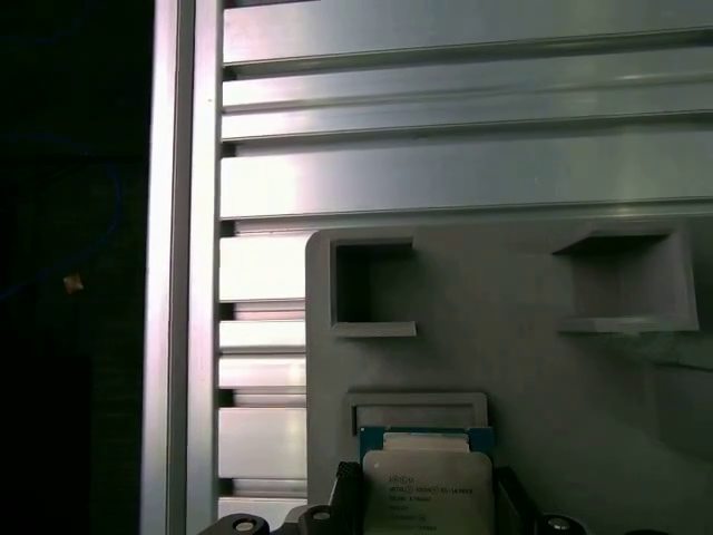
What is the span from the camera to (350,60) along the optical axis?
0.690 feet

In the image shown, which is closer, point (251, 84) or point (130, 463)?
point (251, 84)

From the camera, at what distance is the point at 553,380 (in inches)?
7.45

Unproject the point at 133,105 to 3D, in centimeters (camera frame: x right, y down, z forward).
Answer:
(-61.6, -46.3, 120.1)

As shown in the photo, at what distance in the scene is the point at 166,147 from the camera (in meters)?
0.21

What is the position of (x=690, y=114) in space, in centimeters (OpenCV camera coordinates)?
(15.4, -7.4, 20.2)

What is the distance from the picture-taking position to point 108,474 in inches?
43.90

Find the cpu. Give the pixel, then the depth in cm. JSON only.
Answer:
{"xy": [426, 490], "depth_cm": 13.4}

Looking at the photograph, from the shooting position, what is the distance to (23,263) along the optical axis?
1171 millimetres

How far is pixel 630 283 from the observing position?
7.32 inches

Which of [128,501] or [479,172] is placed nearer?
[479,172]

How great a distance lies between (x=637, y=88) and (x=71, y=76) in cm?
145.7

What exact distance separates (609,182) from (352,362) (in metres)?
0.14

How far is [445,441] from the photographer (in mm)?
142

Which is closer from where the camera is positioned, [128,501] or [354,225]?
[354,225]

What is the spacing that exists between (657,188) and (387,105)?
13.0 centimetres

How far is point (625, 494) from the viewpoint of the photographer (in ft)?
0.61

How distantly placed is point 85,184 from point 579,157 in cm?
131.2
